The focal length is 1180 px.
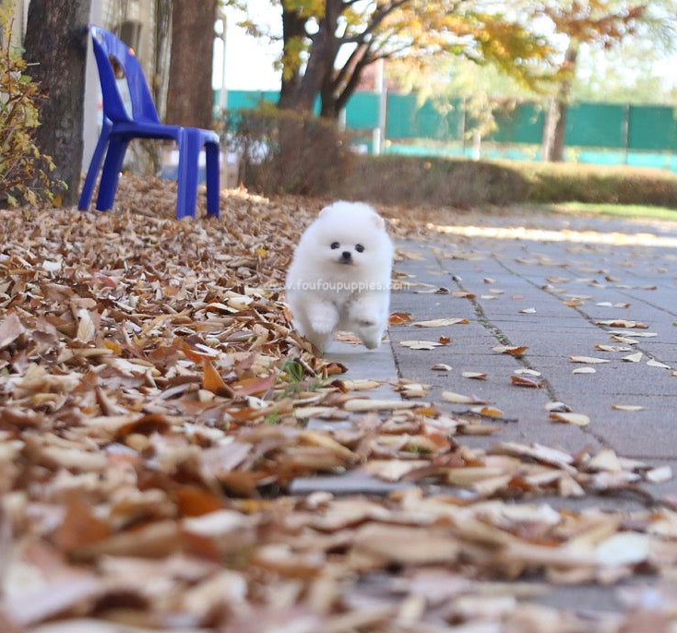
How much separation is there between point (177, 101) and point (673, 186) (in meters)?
17.8

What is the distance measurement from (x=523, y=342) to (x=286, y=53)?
15985mm

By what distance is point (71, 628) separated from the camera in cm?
152

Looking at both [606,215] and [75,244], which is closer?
[75,244]

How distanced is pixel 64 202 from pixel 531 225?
759 cm

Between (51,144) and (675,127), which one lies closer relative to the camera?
(51,144)

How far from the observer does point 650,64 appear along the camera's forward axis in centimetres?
3596

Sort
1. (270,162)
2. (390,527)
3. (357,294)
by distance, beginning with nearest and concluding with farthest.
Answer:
(390,527)
(357,294)
(270,162)

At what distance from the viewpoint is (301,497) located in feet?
7.74

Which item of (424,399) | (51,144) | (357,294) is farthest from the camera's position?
(51,144)

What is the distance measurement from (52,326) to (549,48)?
16496 millimetres

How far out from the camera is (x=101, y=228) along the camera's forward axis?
7.12m

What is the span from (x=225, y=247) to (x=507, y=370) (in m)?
3.29

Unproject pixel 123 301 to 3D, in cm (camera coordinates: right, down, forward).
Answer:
(-87, -6, 482)

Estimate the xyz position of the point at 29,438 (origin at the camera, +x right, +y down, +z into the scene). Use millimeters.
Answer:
(-662, 261, 2574)

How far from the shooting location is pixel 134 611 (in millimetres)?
1634

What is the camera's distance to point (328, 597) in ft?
5.71

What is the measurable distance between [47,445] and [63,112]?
5.90 m

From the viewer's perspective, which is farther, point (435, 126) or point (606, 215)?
point (435, 126)

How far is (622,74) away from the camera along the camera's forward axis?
3926 cm

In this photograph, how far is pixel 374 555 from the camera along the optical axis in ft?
6.42

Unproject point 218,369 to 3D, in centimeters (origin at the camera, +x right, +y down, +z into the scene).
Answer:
(-37, 16, 368)

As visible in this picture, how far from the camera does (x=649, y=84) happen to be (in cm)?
4067
